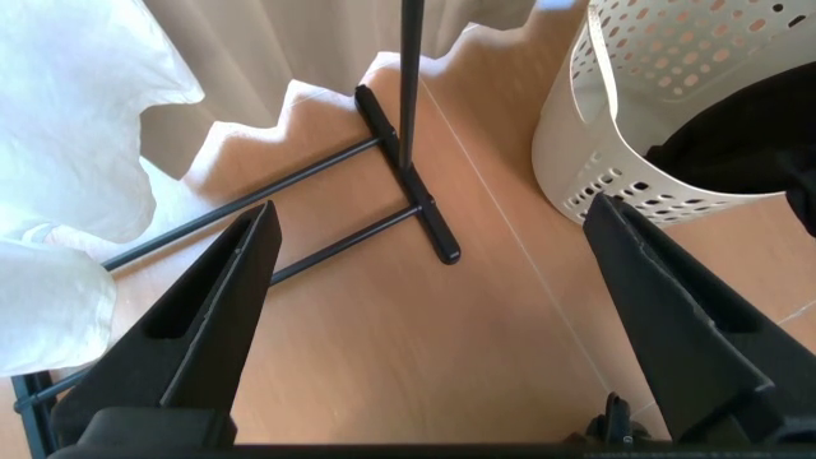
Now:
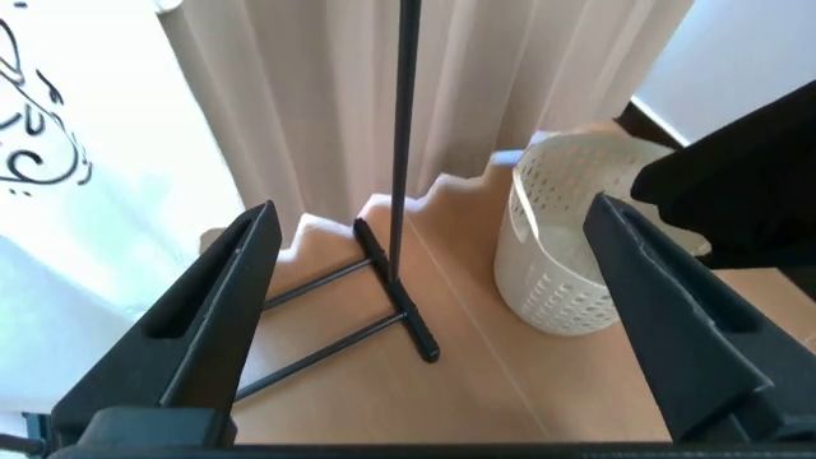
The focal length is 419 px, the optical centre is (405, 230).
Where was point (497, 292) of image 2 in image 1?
[534, 180]
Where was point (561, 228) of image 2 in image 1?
[622, 98]
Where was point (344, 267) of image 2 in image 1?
[346, 149]
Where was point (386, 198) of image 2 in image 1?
[396, 59]
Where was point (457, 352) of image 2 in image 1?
[481, 253]
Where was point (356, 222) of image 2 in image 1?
[358, 91]
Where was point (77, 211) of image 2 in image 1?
out of view
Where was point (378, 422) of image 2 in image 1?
[387, 331]
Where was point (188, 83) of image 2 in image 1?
out of view
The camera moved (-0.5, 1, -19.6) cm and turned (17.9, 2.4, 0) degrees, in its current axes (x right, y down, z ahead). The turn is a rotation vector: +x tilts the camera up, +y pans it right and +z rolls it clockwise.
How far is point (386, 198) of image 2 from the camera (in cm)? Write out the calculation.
In image 1: (396, 59)
Lens distortion: small
Without the rotation = (396, 59) rotated by (-17.9, -2.4, 0) degrees = (380, 198)
Disparity in x = 380 - 386 = -6 px, too small to triangulate
Depth: about 115.2 cm
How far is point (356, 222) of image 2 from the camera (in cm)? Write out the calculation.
In image 1: (358, 91)
Lens distortion: small
Without the rotation = (358, 91) rotated by (-17.9, -2.4, 0) degrees = (343, 226)
Disparity in x = 343 - 356 = -13 px
Pixels from centre = 343 - 405 = -62 px
Depth = (focal length * move right - pixels from centre * move ahead) / disparity = (419 * (-0.5) - (-62) * (-19.6)) / (-13) = (-209.5 - 1215.2) / (-13) = -1424.7 / (-13) = 109.6 cm
